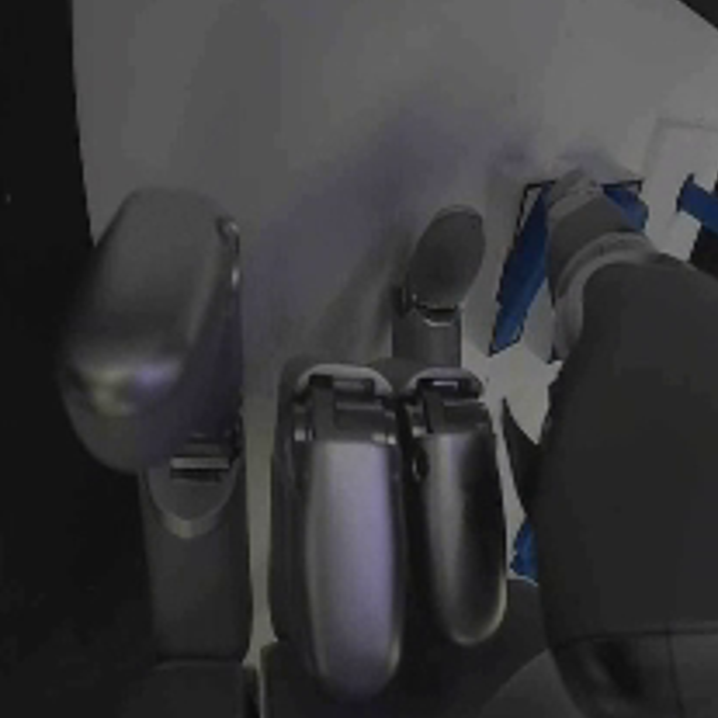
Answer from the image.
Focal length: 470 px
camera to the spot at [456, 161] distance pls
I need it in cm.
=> Estimated at 13.1 cm.
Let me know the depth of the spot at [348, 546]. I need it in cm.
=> It's about 7.2 cm away.
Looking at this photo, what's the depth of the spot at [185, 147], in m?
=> About 0.090 m.
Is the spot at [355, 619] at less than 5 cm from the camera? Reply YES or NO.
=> NO
